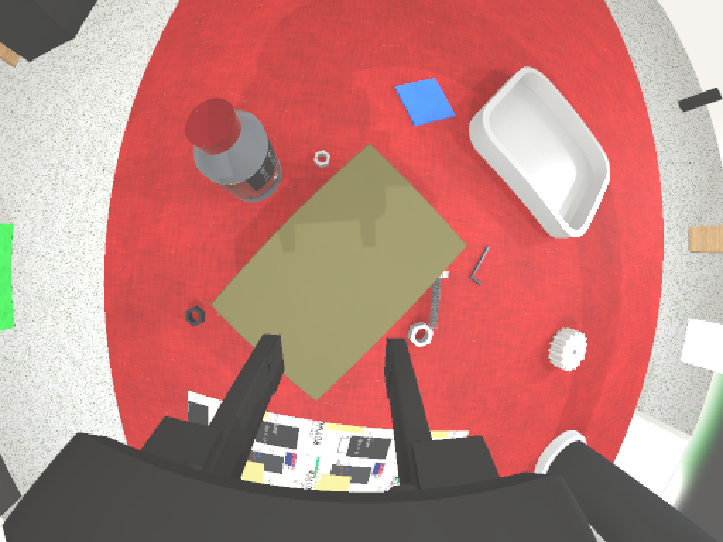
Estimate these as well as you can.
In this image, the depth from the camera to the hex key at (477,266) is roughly 260 mm.
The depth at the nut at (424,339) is 254 mm.
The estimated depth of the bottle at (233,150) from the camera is 144 mm.
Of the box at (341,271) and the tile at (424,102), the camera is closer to the box.
